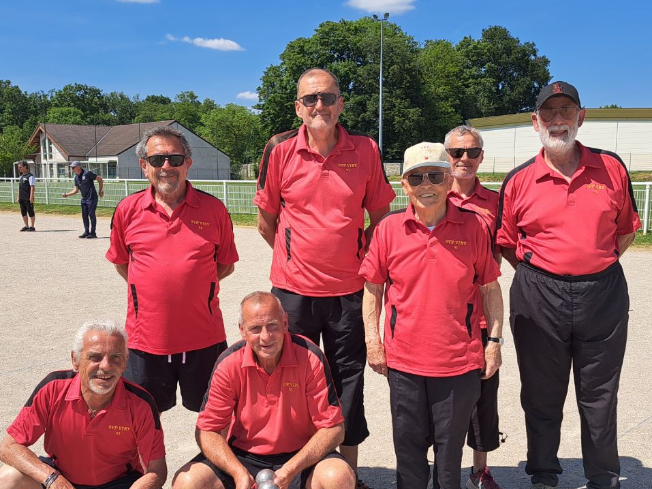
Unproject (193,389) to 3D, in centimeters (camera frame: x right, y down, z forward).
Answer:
(-69, 76, 377)

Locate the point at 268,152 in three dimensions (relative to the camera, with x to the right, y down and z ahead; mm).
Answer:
(-307, -479, 3916)

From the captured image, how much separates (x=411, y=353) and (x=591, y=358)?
93cm

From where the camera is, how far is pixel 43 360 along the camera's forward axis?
255 inches

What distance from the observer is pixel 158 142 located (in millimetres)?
3711

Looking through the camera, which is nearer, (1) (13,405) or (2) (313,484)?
(2) (313,484)

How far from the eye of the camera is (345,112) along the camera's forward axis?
213 ft

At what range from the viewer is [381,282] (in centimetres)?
348

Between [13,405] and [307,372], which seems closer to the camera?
[307,372]

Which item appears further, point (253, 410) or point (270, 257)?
point (270, 257)

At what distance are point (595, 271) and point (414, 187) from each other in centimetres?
99

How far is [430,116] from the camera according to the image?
228 ft

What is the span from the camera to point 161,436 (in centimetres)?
315

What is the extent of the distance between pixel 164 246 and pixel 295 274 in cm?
67

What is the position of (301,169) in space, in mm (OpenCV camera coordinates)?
(-126, -378, 3766)

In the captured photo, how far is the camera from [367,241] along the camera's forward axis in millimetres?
3897

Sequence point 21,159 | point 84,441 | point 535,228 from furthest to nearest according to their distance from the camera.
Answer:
point 21,159 → point 535,228 → point 84,441

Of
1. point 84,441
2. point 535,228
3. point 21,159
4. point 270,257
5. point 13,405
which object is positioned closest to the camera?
point 84,441

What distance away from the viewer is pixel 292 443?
333 centimetres

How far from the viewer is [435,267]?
333cm

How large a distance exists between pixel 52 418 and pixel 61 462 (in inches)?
8.4

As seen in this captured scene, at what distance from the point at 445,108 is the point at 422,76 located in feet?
16.0

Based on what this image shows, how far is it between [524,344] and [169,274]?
1828 mm
